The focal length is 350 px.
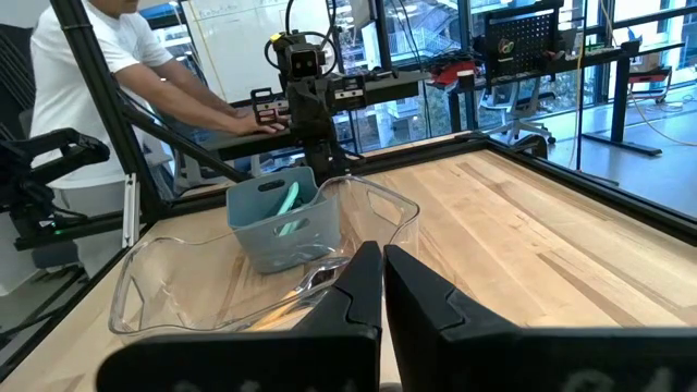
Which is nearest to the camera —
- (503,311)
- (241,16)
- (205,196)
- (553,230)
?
(503,311)

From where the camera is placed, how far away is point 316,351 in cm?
3.4

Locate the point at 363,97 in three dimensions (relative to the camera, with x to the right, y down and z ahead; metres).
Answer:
(0.013, -0.164, 0.589)

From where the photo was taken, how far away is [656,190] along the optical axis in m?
2.197

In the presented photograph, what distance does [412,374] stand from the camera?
0.074m

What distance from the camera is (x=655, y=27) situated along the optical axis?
11.783 feet

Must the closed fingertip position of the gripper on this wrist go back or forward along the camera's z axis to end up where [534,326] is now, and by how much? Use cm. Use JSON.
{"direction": "forward", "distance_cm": 19.4}

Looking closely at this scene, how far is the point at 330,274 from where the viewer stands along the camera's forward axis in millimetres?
409

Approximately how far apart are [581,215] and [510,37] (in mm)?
2084

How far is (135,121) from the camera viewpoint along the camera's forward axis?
2.179 feet

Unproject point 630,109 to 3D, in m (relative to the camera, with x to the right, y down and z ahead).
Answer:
(2.760, -0.866, 3.505)

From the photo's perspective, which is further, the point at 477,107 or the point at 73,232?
the point at 477,107

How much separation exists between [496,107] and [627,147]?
1164 millimetres

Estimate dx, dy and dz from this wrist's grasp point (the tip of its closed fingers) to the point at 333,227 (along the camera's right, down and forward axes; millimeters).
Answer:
(-39, 23, 359)

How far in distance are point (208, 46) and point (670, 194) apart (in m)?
3.545

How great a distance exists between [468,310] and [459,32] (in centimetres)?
379.1

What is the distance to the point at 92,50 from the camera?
2.026 feet

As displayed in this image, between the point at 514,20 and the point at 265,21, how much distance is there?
6.561ft

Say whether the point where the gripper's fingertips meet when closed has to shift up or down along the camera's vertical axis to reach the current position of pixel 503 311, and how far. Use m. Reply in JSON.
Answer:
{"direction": "down", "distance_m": 0.089}

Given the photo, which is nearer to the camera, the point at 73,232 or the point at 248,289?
the point at 248,289

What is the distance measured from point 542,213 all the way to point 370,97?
73.9 centimetres

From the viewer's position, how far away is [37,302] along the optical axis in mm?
2244

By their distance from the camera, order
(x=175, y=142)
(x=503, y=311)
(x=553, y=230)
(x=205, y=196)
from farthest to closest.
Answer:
(x=205, y=196) → (x=175, y=142) → (x=553, y=230) → (x=503, y=311)

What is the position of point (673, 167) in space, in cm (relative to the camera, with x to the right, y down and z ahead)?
(221.7, -19.8, 243.0)

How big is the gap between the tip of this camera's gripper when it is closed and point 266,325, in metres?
0.277

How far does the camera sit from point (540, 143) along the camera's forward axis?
673 mm

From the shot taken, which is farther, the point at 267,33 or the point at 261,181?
the point at 267,33
